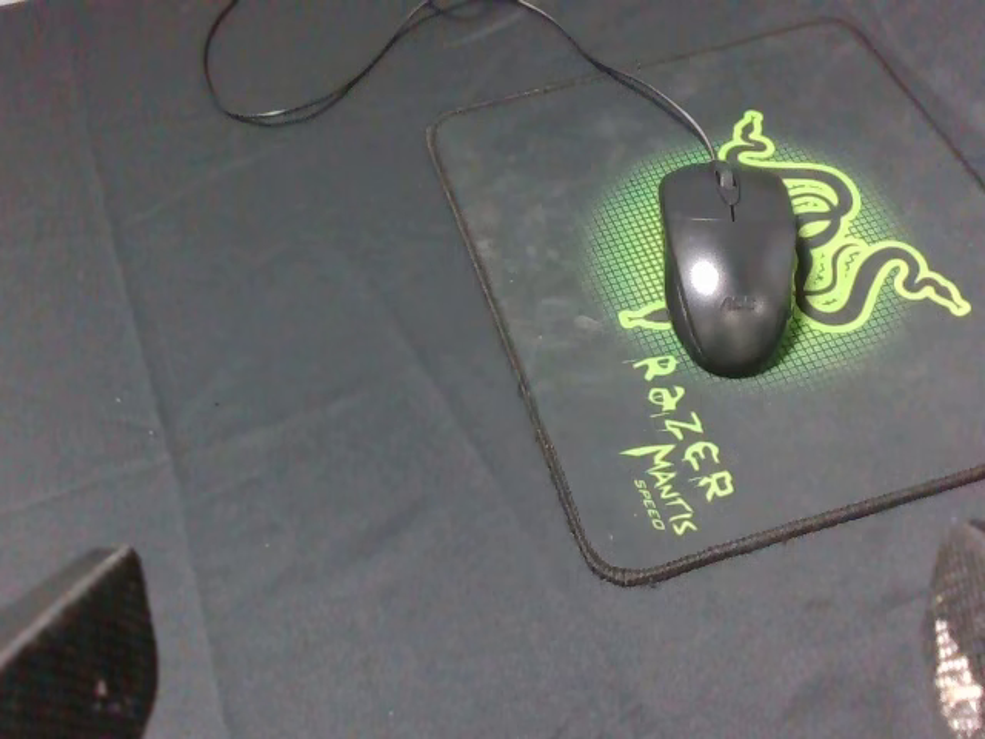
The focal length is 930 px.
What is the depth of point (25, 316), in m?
0.44
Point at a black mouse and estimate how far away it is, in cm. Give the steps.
Position in the image: (730, 227)
Edge pixels: (665, 272), (794, 265)
Apparent size = √((794 − 665)² + (272 − 265)²) = 129 px
True size ≈ 5.3 cm
Distance from the camera = focal length × true size / apparent size = 930 × 5.3 / 129 = 38.2 cm
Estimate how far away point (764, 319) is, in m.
0.39
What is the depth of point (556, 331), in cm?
42.1
